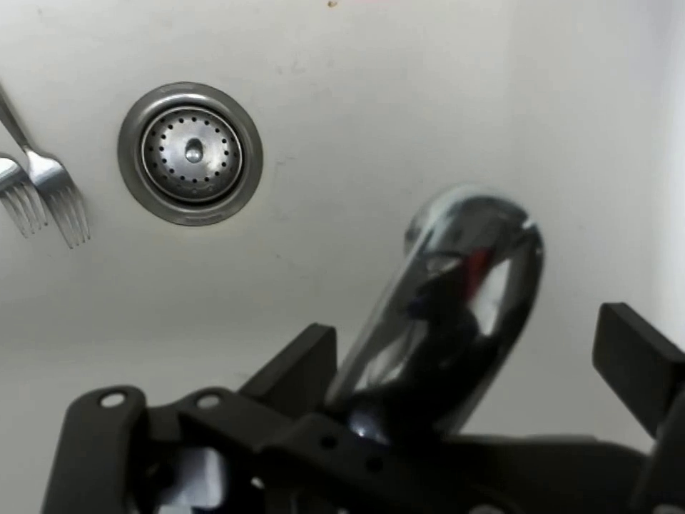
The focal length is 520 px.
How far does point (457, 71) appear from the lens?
42.9 centimetres

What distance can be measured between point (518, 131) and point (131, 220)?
325 mm

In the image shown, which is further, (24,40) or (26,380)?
(26,380)

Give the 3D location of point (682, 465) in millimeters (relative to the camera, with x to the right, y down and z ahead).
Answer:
(52, 32, 78)

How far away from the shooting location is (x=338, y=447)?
0.086 metres

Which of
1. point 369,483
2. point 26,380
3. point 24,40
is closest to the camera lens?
point 369,483

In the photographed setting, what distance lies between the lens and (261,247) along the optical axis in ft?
1.472

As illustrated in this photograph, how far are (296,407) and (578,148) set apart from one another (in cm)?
31.3

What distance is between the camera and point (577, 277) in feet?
1.129

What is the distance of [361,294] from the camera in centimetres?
46.0

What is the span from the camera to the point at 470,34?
1.391 feet

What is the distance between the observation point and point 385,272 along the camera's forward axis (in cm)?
45.8

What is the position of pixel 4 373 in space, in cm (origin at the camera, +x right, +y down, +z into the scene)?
(-27.5, 9.5, 43.6)

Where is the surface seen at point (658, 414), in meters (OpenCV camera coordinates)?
(0.078, 0.039, 0.127)

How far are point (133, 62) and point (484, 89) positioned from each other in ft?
0.925

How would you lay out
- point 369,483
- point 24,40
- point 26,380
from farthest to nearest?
point 26,380, point 24,40, point 369,483

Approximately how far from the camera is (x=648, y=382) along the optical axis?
12.8 centimetres

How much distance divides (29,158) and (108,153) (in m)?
0.057

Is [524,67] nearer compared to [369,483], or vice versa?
[369,483]

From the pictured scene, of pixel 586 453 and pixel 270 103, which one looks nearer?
pixel 586 453

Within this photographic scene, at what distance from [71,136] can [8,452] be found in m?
0.267

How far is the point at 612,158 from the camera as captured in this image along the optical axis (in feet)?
1.006

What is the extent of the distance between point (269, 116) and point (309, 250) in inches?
4.57
